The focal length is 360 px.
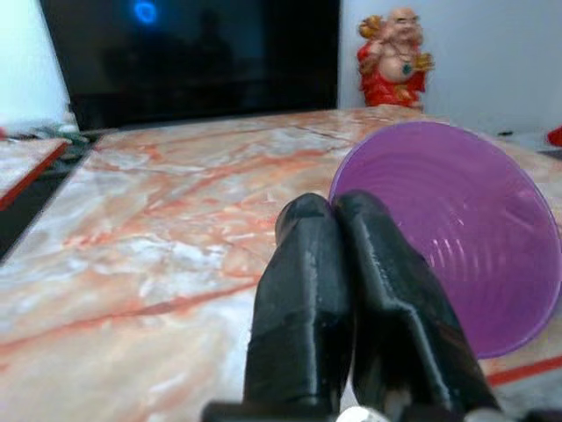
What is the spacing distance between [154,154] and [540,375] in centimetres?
73.4

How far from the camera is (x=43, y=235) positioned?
471 millimetres

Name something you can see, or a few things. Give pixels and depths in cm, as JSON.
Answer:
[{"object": "purple plastic cup", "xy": [456, 237], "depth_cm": 14.0}]

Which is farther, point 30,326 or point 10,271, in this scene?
point 10,271

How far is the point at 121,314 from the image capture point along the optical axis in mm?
331

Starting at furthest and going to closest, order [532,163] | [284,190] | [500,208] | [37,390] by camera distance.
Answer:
[532,163], [284,190], [37,390], [500,208]

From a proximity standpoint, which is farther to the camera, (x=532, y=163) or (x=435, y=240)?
(x=532, y=163)

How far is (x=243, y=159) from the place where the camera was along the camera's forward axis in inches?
27.75

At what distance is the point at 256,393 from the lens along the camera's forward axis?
62 millimetres

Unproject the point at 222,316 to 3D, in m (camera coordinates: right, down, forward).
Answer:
(-0.056, 0.097, 0.323)

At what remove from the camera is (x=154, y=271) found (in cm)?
38.9

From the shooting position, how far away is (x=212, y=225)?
0.473 metres

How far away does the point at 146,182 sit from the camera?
0.623 m

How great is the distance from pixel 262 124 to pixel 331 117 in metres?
0.196

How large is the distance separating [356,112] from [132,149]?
61.8 cm

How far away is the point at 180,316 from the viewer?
12.85 inches

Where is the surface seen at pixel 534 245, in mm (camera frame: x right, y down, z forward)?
(83, 12, 117)

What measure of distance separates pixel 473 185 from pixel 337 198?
0.225 ft
